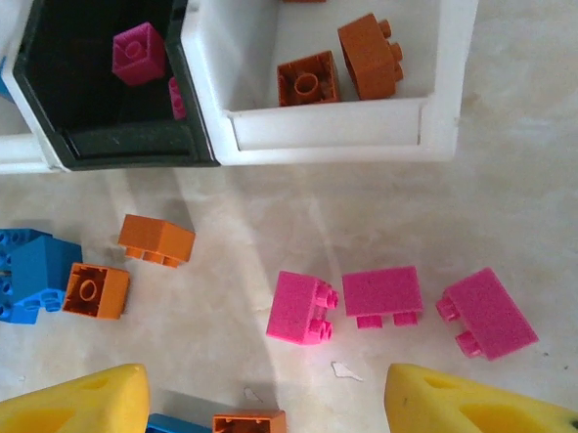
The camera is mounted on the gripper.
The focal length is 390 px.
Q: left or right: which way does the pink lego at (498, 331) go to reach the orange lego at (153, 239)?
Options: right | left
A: left
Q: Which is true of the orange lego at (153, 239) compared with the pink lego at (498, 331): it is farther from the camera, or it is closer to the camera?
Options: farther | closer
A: farther
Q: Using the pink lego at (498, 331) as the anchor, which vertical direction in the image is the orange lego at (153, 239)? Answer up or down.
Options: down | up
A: up
